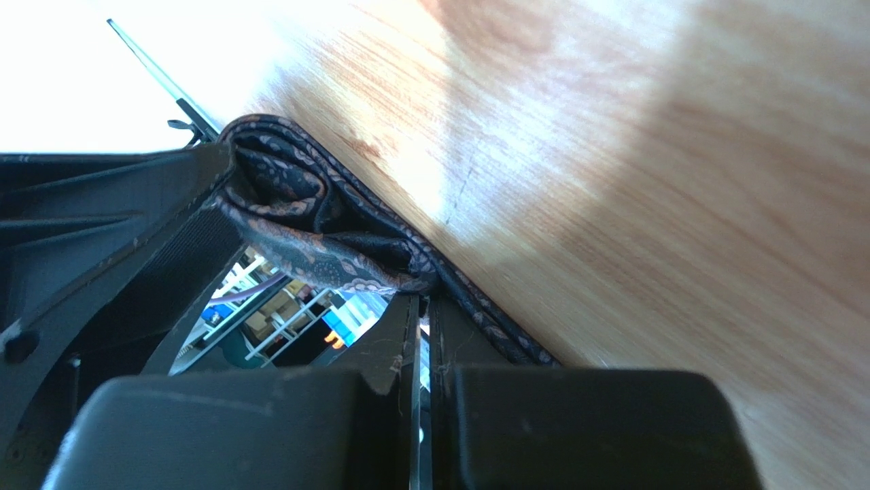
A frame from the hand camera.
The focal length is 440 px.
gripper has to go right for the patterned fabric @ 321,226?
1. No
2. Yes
1. No
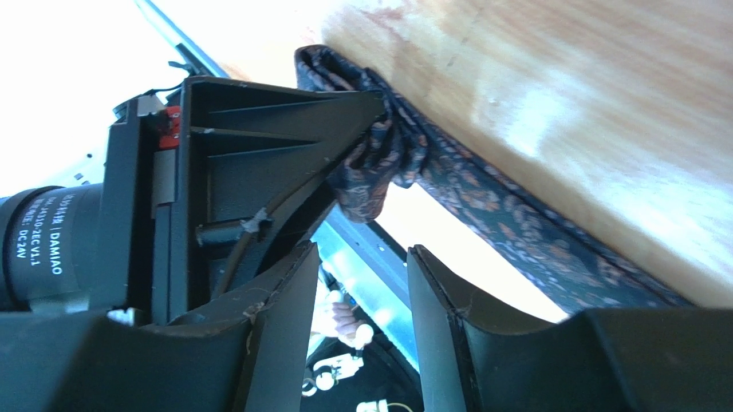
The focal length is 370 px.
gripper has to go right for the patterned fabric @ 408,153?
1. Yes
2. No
1. Yes
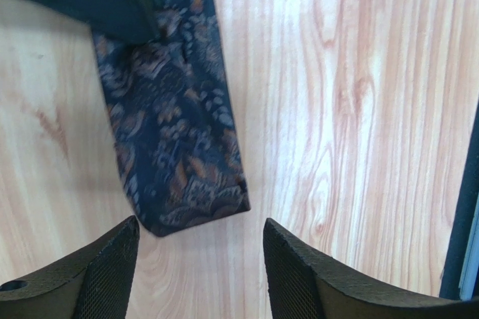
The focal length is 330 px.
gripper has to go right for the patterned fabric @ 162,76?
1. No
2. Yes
1. No
